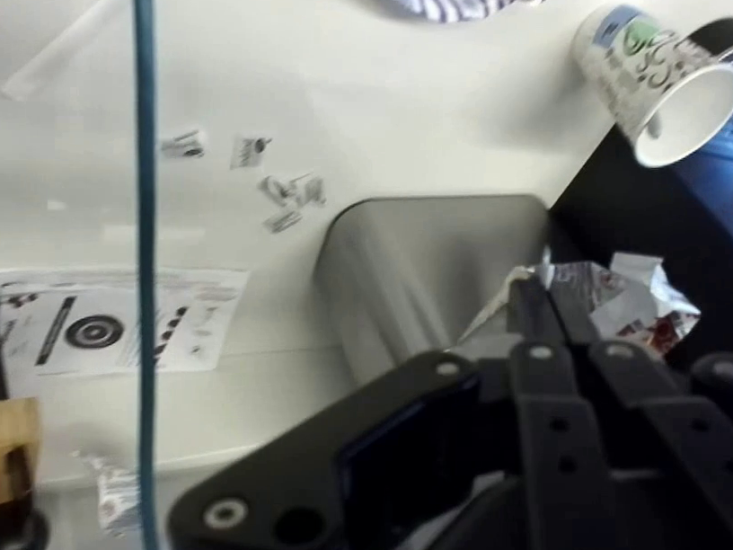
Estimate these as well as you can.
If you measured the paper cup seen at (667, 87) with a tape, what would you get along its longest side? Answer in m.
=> That's around 0.125 m.
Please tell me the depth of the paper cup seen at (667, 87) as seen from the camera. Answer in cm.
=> Somewhere near 45.1 cm.
